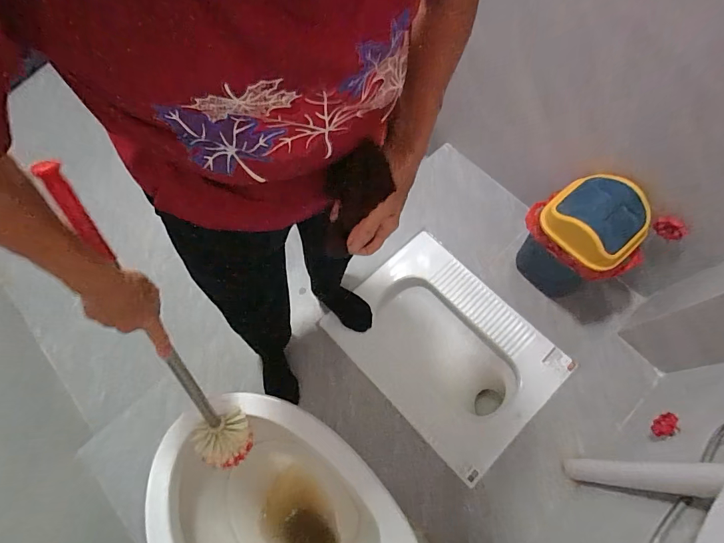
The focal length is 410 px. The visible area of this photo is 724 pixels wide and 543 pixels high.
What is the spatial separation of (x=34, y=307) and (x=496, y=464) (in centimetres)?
147.2

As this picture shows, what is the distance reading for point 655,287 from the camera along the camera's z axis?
1.090 metres

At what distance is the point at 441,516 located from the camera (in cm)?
98.9

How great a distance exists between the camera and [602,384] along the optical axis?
1.089m

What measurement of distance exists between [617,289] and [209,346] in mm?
1174

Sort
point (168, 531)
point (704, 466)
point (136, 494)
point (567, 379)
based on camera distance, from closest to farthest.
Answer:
point (168, 531) < point (704, 466) < point (136, 494) < point (567, 379)

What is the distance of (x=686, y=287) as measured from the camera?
980 mm

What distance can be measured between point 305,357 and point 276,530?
0.425 meters

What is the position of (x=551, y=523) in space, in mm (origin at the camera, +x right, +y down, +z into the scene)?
(438, 583, 946)

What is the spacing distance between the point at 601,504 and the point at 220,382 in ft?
3.246

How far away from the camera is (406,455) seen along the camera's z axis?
1.054m

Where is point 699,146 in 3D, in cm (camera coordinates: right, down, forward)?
(62.0, -22.9, 75.1)

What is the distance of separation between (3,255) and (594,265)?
181.3cm

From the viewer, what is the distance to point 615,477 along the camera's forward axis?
0.955 metres

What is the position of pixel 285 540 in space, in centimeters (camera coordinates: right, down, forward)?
(-15.4, 53.8, 81.9)

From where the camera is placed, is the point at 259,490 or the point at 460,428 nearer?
the point at 259,490

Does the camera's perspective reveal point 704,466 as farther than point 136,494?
No

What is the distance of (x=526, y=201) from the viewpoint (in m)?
1.282

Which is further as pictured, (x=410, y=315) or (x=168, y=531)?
(x=410, y=315)

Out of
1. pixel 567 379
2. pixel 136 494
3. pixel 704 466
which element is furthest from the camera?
pixel 567 379

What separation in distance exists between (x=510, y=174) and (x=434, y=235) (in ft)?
1.045

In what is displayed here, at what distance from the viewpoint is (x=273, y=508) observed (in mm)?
843

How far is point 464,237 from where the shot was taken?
49.98 inches
